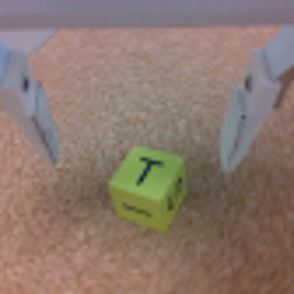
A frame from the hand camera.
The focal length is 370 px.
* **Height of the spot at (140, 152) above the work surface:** 3.4 centimetres
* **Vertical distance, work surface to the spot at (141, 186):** 3.4 centimetres
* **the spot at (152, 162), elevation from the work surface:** 3.4 centimetres
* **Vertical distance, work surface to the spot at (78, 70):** 0.0 centimetres
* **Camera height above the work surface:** 19.9 centimetres
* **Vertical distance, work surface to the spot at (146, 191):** 3.4 centimetres
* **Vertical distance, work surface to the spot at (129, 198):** 2.7 centimetres
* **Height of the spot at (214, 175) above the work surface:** 0.0 centimetres
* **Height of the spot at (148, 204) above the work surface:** 2.7 centimetres
